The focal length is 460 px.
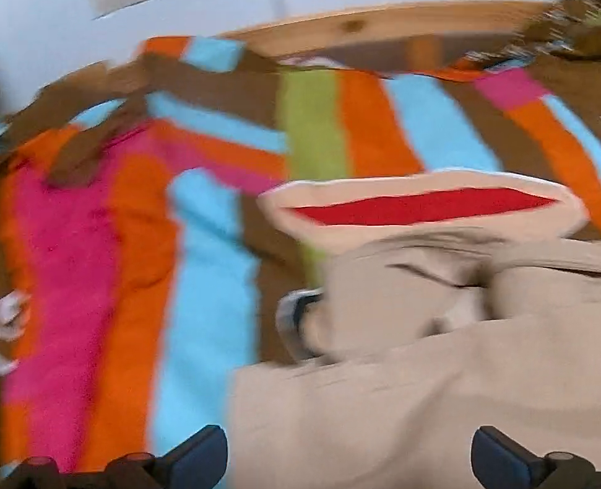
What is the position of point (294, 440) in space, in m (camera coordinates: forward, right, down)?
(0.230, -0.004, 0.103)

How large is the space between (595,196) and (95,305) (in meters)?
0.51

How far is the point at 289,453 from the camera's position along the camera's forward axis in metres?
0.22

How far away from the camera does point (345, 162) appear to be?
0.50m

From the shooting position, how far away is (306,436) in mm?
231

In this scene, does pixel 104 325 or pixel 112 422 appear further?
pixel 104 325

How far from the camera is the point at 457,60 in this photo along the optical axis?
67.3cm

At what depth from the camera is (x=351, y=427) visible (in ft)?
0.77

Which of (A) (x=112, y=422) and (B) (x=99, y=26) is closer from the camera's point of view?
(A) (x=112, y=422)

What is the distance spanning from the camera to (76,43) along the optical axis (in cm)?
63.6

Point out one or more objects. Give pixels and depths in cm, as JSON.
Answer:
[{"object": "beige garment", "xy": [561, 387], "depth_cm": 23.6}, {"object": "striped bedspread", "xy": [96, 263], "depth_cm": 32.7}]

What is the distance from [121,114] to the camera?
0.44 meters

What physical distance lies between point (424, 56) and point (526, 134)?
22.1 cm

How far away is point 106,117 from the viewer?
0.45m

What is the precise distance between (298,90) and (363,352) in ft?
1.19

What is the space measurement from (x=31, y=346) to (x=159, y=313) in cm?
9.2

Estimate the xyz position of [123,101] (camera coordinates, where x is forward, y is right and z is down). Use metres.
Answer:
(0.453, -0.189, -0.156)

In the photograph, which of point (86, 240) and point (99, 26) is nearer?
point (86, 240)
